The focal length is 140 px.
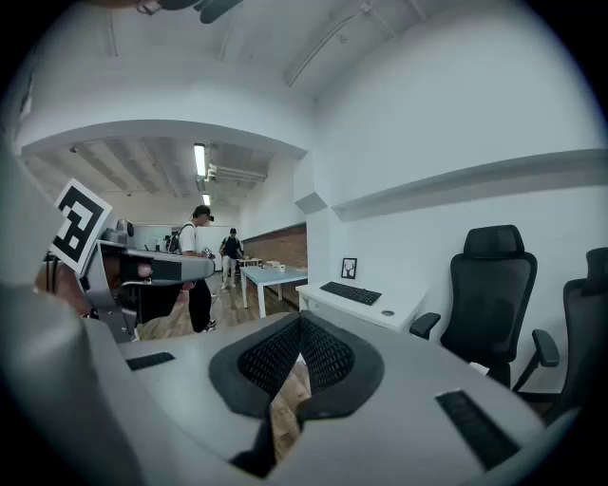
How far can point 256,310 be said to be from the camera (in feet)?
7.13

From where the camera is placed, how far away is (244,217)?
5074mm

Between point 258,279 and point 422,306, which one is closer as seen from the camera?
point 422,306

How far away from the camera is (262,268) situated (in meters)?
2.17

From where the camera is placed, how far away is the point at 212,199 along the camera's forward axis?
5009 mm

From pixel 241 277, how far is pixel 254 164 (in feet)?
8.54

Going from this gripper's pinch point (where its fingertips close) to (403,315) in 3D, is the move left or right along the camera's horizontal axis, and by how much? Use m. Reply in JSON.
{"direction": "right", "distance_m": 0.453}

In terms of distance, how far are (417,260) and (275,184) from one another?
2583 millimetres

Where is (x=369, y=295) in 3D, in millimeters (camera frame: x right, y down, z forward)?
(381, 329, 764)

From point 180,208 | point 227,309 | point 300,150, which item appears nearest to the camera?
point 300,150

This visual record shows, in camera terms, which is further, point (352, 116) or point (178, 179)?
point (178, 179)

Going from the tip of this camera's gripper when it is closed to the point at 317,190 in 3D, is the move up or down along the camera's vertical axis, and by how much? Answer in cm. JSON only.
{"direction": "up", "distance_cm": 52.2}

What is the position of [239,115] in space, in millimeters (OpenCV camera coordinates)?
(-589, -1147, 1017)

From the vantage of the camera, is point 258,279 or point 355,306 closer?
point 355,306

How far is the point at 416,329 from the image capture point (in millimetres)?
445

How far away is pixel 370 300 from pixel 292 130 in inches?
66.62

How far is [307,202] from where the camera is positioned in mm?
1508

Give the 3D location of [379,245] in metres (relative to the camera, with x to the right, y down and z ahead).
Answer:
(0.635, 0.051, 1.121)

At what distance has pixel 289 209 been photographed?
2.21 metres

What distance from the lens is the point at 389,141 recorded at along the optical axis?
0.84 metres

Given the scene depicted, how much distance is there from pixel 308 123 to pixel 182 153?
3108 millimetres

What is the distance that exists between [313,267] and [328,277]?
26.3 centimetres

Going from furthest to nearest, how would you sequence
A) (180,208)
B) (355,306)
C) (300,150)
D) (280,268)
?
(180,208) → (280,268) → (300,150) → (355,306)

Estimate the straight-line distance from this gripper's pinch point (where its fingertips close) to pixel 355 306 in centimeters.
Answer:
72.7

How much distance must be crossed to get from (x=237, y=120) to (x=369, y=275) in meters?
1.84

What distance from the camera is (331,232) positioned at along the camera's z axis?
54.15 inches

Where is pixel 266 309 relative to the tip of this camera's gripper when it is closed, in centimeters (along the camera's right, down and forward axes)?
(-62.1, 114.4, 214.0)
